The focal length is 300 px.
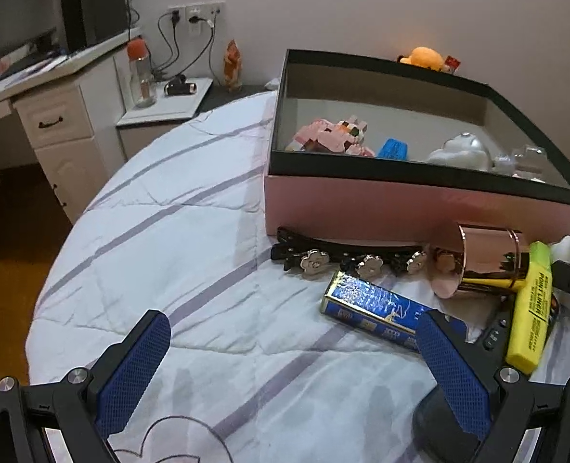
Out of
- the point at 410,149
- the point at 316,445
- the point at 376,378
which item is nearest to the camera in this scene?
the point at 316,445

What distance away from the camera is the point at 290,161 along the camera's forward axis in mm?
148

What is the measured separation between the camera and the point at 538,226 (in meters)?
0.168

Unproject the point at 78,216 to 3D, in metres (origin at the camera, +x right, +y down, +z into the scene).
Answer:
(-0.840, -0.056, 0.996)

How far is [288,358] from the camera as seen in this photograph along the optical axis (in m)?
0.129

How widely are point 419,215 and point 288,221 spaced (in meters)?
0.080

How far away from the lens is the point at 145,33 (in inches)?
37.70

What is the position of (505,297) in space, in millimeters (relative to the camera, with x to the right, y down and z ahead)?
(136, 42, 144)

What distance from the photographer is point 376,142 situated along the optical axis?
0.859 ft

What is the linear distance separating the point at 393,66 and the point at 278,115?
219 mm

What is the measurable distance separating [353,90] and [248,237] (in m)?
0.246

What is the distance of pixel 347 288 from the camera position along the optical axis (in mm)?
144

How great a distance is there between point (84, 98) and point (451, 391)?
3.248 feet

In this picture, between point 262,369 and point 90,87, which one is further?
point 90,87

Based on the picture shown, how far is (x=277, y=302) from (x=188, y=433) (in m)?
0.080

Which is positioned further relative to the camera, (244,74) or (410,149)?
(244,74)

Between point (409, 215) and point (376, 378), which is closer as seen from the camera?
point (376, 378)

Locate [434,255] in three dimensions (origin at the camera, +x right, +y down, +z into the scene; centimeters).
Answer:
(9.2, 1.5, 16.6)

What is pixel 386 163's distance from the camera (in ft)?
0.477

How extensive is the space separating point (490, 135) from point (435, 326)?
342mm

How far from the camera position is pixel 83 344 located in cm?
12.2

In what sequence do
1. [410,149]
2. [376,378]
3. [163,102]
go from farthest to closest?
[163,102] > [410,149] > [376,378]

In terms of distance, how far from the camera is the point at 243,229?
0.604 ft
